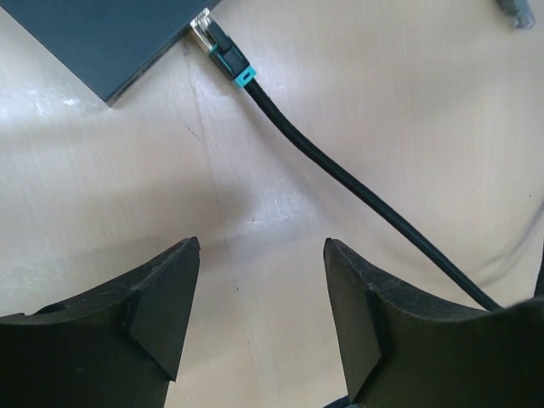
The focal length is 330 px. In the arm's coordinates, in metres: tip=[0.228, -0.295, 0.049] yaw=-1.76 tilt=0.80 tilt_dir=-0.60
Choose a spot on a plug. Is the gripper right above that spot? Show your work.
Plug: at (223, 52)
Going straight down, the gripper lands at: (236, 226)
Offset right in the image ~ -0.009 m
Offset up in the image ~ 0.087 m
Image right, in the arm's axes = (cos(yaw), sin(yaw)) = (cos(-1.76), sin(-1.76)) = (-0.188, -0.982)
Image up, in the arm's axes = (-sin(yaw), cos(yaw)) = (0.982, -0.188)
Move = offset right * image right + offset up * image up = -0.009 * (-0.188, -0.982) + 0.087 * (0.982, -0.188) = (0.087, -0.008) m
New position = tip + move = (0.228, -0.295) + (0.087, -0.008) = (0.315, -0.303) m
Length of the move = sqrt(0.087**2 + (-0.008)**2) = 0.087 m
Lined up (within 0.02 m)? 0.087 >= 0.02, so no
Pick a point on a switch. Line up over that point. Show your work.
Switch: at (110, 34)
Going straight down, the gripper lands at: (236, 226)
Offset right in the image ~ -0.055 m
Offset up in the image ~ 0.087 m
Image right, in the arm's axes = (cos(yaw), sin(yaw)) = (cos(-1.76), sin(-1.76)) = (-0.188, -0.982)
Image up, in the arm's axes = (-sin(yaw), cos(yaw)) = (0.982, -0.188)
Move = offset right * image right + offset up * image up = -0.055 * (-0.188, -0.982) + 0.087 * (0.982, -0.188) = (0.096, 0.038) m
New position = tip + move = (0.228, -0.295) + (0.096, 0.038) = (0.324, -0.257) m
Length of the move = sqrt(0.096**2 + 0.038**2) = 0.103 m
Already lined up (within 0.02 m)? 0.103 >= 0.02, so no
